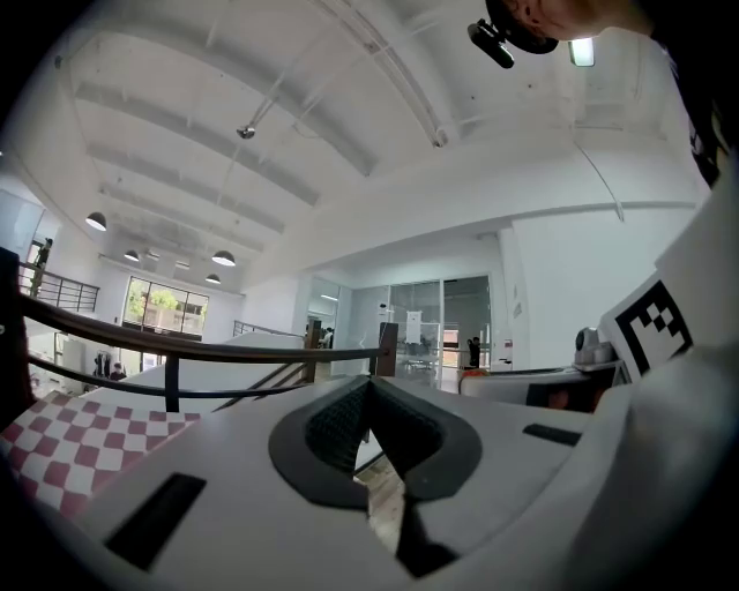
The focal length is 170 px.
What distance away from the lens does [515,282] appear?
1.610 metres

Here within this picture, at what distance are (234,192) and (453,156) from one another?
12.890ft

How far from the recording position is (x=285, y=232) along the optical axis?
396.5 cm

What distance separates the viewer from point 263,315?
159.03 inches

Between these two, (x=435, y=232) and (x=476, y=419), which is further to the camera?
(x=435, y=232)

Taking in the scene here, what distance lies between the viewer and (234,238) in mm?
4033

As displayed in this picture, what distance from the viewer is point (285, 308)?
3494 mm

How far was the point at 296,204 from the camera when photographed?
3.261 m

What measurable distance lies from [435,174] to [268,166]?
2.728m

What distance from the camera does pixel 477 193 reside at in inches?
52.17

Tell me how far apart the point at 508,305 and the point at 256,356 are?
2.979m

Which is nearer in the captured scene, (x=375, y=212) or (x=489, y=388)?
(x=489, y=388)

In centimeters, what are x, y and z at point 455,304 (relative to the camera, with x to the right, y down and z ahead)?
(173.0, 20.9, 323.9)

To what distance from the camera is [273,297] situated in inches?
153.90

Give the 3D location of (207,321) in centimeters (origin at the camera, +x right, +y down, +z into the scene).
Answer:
(-506.5, 87.9, 428.9)

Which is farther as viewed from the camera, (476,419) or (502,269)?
(502,269)

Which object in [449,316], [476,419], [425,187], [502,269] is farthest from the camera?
[449,316]

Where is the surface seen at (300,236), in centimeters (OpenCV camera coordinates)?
(-140.2, -120.0, 338.6)

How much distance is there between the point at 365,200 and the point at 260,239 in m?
3.581

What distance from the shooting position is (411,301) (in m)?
3.552

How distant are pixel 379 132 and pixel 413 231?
1.438 m

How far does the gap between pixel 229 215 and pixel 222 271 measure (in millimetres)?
2436

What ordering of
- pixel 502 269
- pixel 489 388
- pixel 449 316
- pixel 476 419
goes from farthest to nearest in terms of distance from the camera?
1. pixel 449 316
2. pixel 502 269
3. pixel 489 388
4. pixel 476 419
